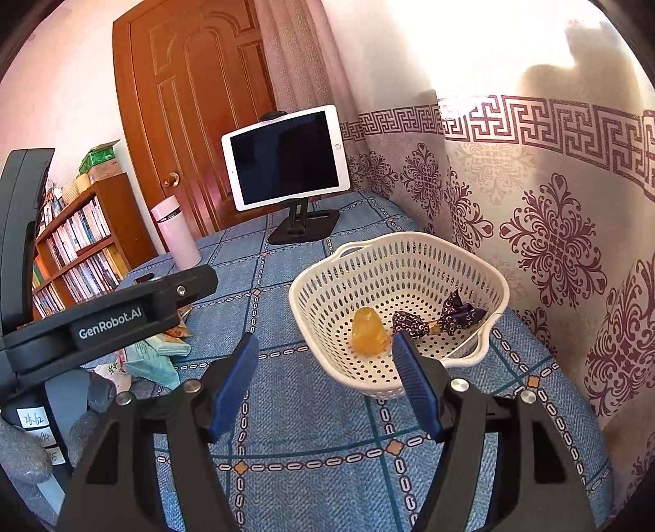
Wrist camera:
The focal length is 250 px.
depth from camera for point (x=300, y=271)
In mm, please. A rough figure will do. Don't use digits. three hundred ninety-six millimetres
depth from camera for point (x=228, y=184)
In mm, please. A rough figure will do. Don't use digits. one thousand sixteen millimetres
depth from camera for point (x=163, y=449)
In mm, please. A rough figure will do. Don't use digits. one hundred sixty-five millimetres
